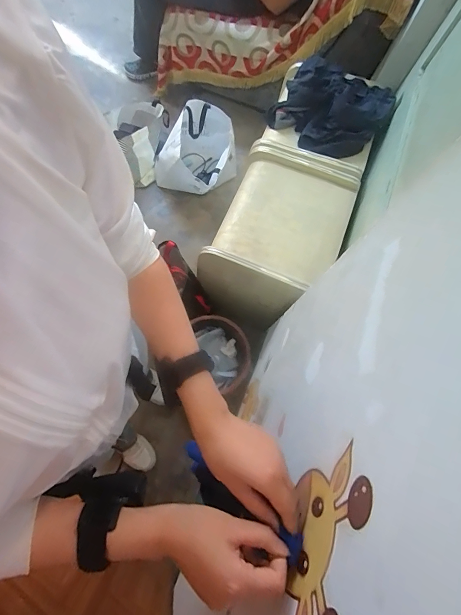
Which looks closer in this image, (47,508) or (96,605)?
(47,508)

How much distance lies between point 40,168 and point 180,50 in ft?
5.894

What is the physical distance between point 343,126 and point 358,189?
237 mm

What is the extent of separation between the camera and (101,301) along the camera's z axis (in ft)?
0.723

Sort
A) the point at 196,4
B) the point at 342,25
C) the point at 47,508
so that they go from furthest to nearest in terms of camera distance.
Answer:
the point at 196,4
the point at 342,25
the point at 47,508

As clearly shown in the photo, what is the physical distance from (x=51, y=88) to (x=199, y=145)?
63.68 inches

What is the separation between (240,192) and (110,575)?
1.076 meters

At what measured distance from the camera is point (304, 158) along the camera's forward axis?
1.149 meters

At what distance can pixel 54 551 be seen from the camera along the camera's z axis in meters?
0.314

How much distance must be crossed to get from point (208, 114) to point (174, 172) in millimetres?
300

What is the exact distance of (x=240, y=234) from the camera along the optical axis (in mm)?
1048

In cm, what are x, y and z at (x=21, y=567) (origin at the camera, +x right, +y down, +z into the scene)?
(-18.5, 22.5, 30.0)

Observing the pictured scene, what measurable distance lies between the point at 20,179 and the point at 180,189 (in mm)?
1550

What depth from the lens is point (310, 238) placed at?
1.043 metres

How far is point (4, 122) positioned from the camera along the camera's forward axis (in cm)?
13.6

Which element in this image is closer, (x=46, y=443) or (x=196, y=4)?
(x=46, y=443)

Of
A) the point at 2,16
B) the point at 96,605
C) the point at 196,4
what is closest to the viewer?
the point at 2,16

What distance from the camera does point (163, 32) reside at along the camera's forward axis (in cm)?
144.6

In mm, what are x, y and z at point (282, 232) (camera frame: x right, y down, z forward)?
(156, -240, 1048)

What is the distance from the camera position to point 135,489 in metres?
0.371

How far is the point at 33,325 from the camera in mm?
167

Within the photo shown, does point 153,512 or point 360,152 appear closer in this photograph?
point 153,512

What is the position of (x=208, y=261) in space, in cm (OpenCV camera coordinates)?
(-7.7, -15.6, 108.0)
